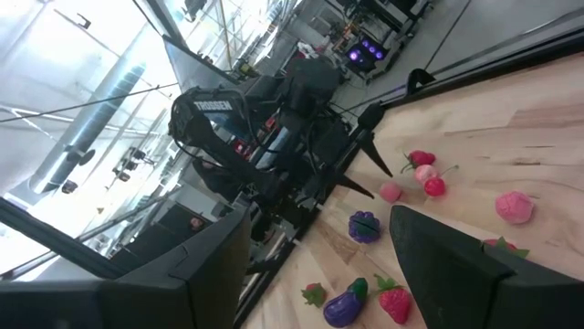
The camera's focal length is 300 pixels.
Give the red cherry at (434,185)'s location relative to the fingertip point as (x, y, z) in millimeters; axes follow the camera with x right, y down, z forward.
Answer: (170, 7, 268)
